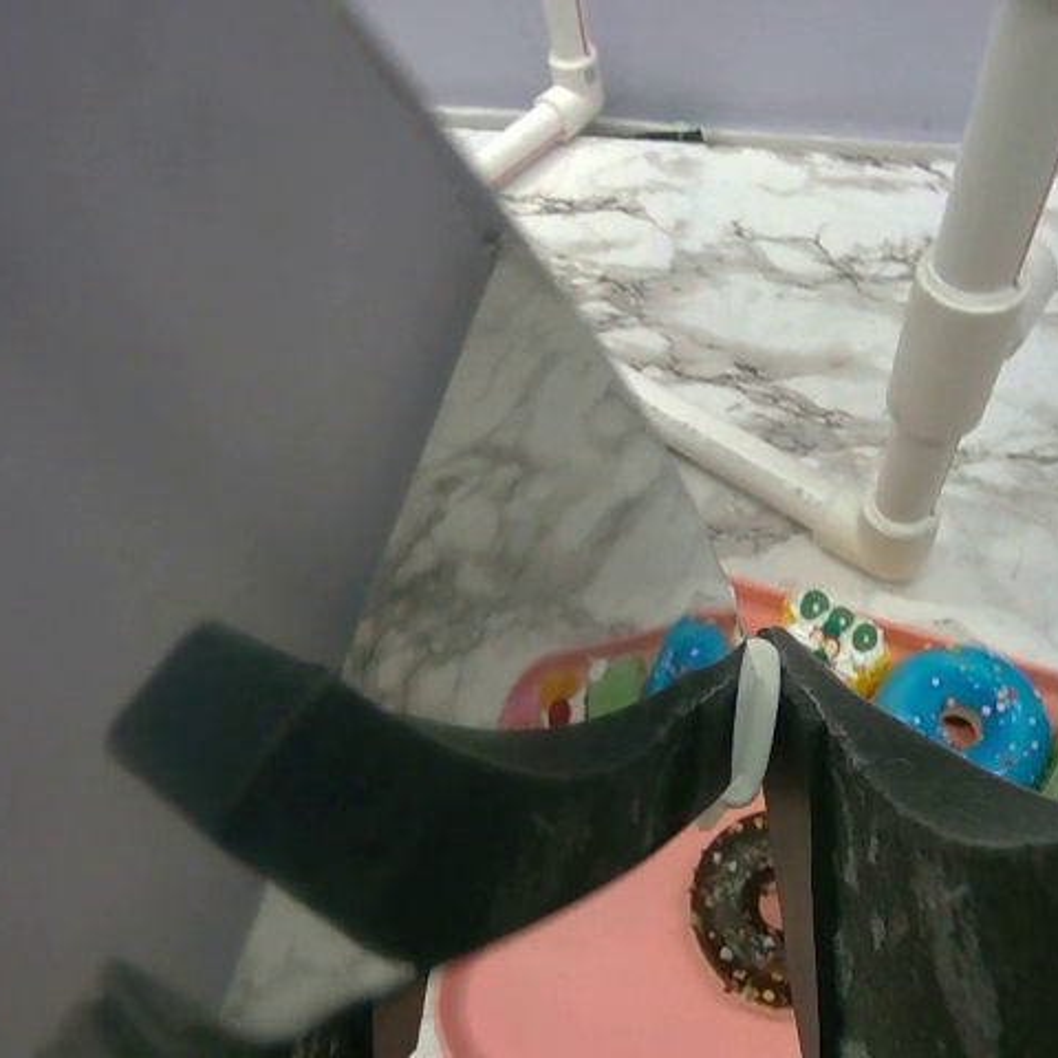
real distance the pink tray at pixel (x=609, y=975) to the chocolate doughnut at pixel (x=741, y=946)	5.6 cm
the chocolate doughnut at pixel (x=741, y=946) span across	2.5 cm
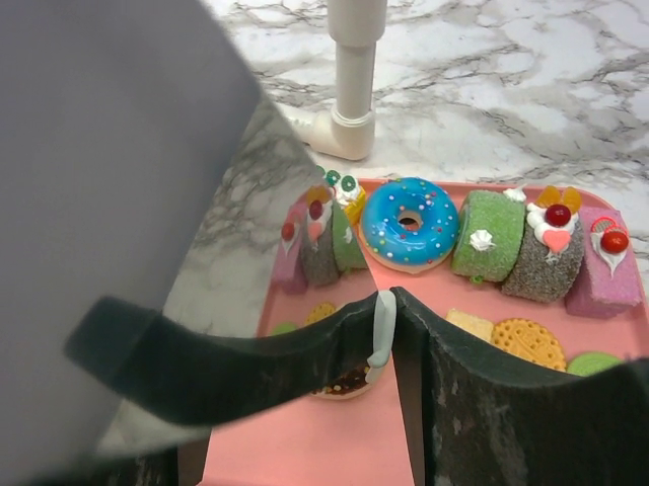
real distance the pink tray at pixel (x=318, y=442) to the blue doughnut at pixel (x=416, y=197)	16.9 cm
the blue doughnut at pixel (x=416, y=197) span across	6.5 cm
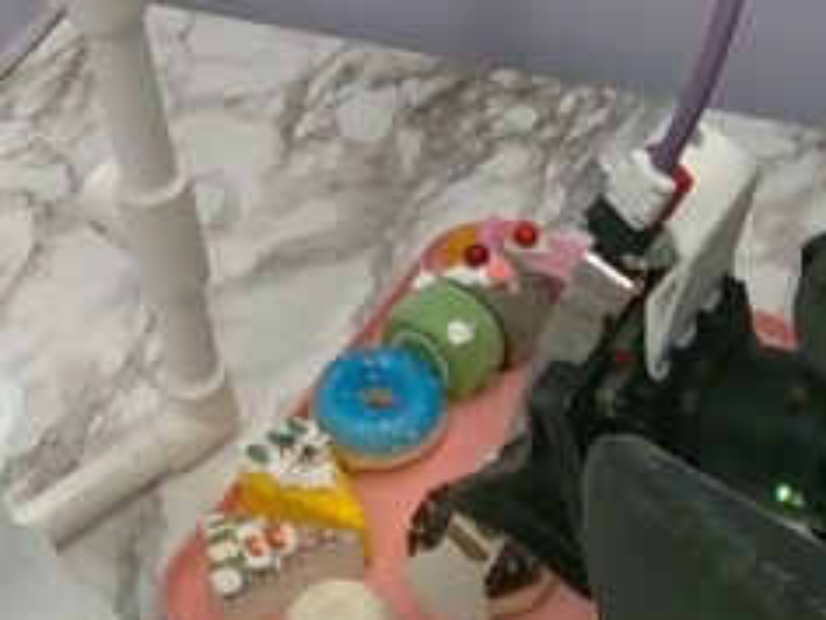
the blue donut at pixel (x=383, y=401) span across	6.6 cm
